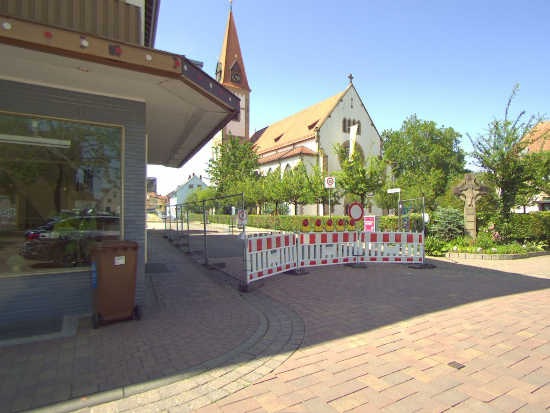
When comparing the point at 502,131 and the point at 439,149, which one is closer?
the point at 502,131

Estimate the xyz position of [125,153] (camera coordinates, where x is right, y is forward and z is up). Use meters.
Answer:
(-2.34, 5.43, 0.80)

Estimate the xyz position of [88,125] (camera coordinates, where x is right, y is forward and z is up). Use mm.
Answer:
(-2821, 5247, 1176)

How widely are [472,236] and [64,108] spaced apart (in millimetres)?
12608

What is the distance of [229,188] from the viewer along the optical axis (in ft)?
127

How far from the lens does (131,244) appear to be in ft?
15.2

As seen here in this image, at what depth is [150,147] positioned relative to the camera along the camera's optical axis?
9672 mm

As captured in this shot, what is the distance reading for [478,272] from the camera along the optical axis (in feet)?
29.4

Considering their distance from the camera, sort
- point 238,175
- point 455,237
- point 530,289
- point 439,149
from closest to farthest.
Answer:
point 530,289 → point 455,237 → point 238,175 → point 439,149

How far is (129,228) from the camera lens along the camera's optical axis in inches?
211

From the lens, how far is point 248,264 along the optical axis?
7.33 metres

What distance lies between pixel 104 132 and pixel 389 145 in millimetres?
65024

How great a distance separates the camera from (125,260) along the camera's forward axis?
15.2ft

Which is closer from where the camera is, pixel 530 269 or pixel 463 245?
pixel 530 269

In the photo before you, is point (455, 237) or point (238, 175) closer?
point (455, 237)

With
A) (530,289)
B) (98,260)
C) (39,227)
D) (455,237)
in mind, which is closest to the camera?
(98,260)

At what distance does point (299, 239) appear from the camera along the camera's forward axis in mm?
9116

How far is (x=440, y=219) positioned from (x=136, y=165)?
487 inches

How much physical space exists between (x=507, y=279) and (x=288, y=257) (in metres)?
5.24

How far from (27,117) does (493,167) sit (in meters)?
14.8

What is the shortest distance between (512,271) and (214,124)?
28.2ft

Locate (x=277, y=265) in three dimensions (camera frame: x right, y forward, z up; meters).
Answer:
(0.07, 8.31, -1.40)

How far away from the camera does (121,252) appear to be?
4547 millimetres
